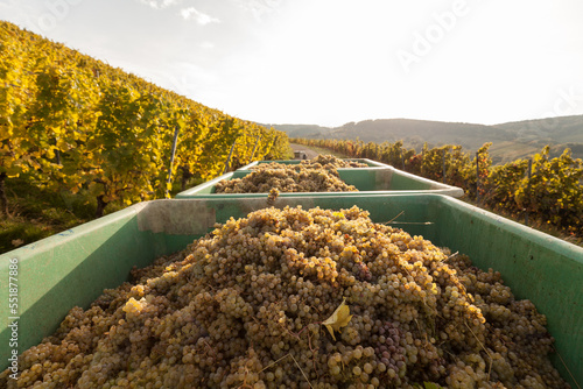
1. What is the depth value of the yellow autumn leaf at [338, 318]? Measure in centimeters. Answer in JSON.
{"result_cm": 51}
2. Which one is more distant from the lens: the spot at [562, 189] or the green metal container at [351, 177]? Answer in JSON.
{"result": "spot at [562, 189]"}
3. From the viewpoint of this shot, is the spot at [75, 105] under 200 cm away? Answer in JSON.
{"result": true}
